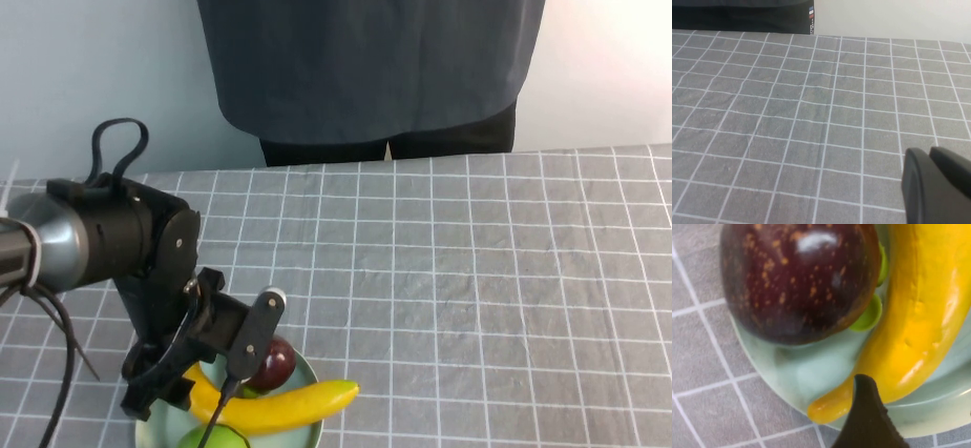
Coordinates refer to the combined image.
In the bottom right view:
Measured from the camera, the closer of the spot at (790, 323) and the banana located at (914, 317) is the spot at (790, 323).
Along the camera's viewing axis, the spot at (688, 405) is 182 mm out.
The estimated depth of the spot at (699, 413) from the camera is 185 mm.
Between the spot at (883, 323) and the spot at (709, 438), the one lying at greater depth is the spot at (709, 438).
In camera coordinates, the spot at (862, 362) has a depth of 152 mm.
